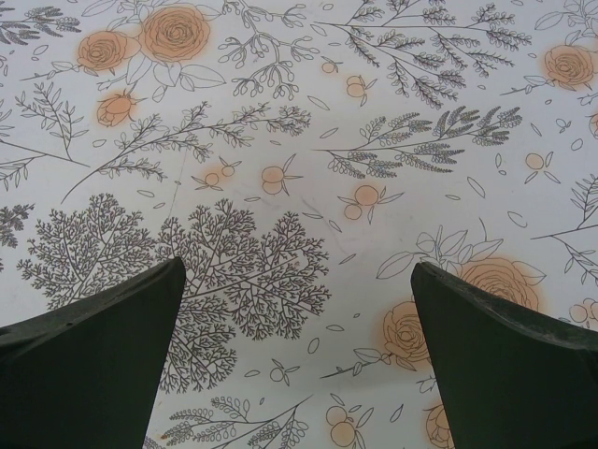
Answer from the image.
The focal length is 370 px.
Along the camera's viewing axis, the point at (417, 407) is 15.7 cm out.
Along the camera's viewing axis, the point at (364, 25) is 21.0 cm out.
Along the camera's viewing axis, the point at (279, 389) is 15.8 cm out.
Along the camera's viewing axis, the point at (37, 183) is 18.2 cm out.
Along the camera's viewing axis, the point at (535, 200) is 18.2 cm out.
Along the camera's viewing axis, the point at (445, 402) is 11.7 cm out.
